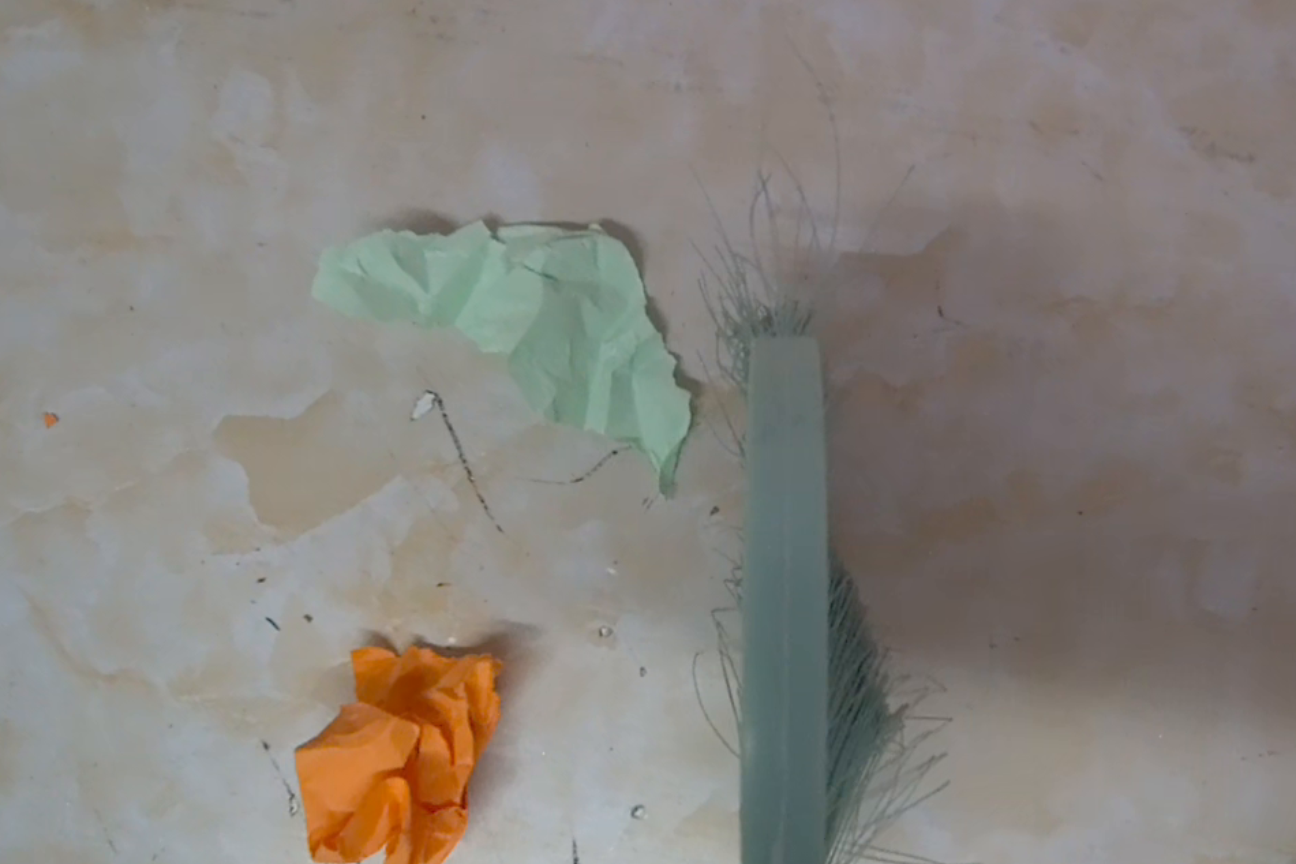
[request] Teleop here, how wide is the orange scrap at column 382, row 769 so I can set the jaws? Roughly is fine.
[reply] Approximately 3 centimetres.
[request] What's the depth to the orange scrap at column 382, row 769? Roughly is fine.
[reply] Close to 19 centimetres.
